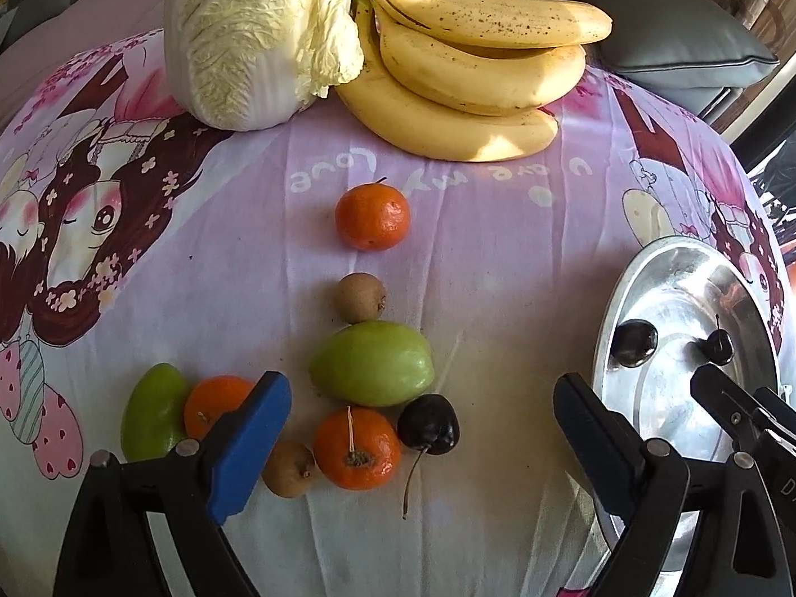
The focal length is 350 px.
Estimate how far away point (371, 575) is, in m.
0.119
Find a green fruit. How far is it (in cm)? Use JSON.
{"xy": [372, 362], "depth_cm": 13.6}
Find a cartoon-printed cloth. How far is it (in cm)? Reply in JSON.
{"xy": [135, 235], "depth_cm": 16.0}
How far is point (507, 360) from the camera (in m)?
0.172
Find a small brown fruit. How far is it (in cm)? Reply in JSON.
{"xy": [360, 296], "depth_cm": 15.4}
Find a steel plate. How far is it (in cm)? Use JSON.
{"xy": [676, 283], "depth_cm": 20.7}
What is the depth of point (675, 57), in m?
0.291
